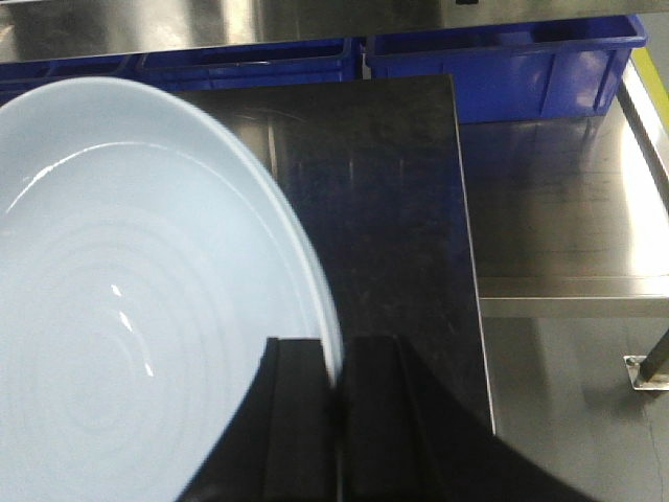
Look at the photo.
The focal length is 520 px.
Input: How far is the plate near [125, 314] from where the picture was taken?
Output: 16.9cm.
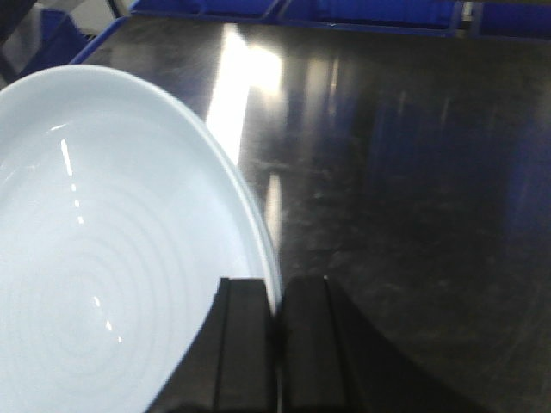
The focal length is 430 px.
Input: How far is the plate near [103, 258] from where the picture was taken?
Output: 17.0cm.
